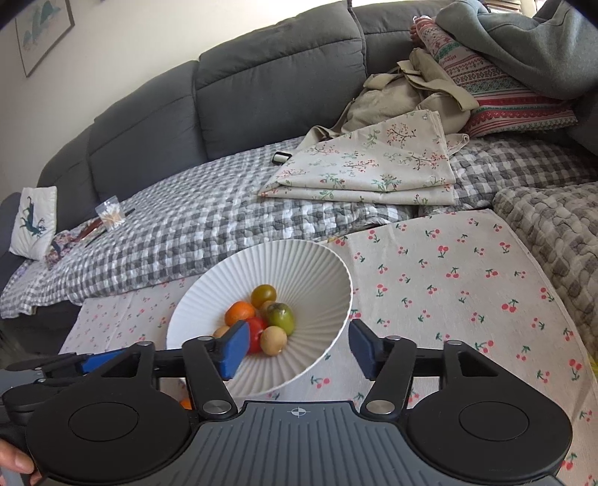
Input: depth check: the point at (335, 43) vs the point at (452, 196), which is farther
Answer in a sentence.
Output: The point at (335, 43) is deeper.
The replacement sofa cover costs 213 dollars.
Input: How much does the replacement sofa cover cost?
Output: 213 dollars
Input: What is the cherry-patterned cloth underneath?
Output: It is under the white ribbed dish.
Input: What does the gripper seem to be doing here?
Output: It seems to be reaching toward the dish, perhaps to pick up or put down one of the round items.
Input: Is the bowl at (329, 277) further away from the camera than the point at (472, 328)? True or false?
Output: True.
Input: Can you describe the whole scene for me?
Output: A black gripper with blue-tipped fingers is in front of a white ribbed dish holding colorful round items that look like fruit. The dish sits on a pale cloth with a red cherry print. Behind it is a dark grey sofa with a checkered cover, folded fabric and a patterned cushion.
